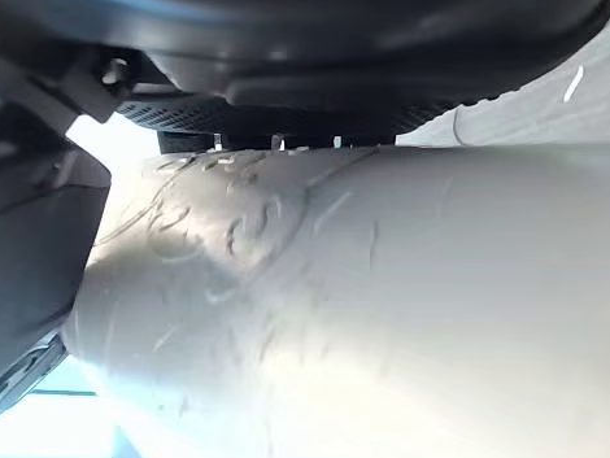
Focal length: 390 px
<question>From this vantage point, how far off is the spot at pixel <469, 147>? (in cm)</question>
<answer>The depth is 6.8 centimetres.</answer>
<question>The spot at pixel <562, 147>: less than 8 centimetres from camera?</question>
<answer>yep</answer>
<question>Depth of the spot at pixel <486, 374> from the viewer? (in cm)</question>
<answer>Looks like 5.2 centimetres.</answer>
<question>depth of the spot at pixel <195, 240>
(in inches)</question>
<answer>2.9 inches.</answer>
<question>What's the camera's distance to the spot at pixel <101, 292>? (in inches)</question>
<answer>The spot at pixel <101, 292> sits about 3.1 inches away.</answer>
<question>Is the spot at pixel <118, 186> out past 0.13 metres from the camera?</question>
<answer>nope</answer>
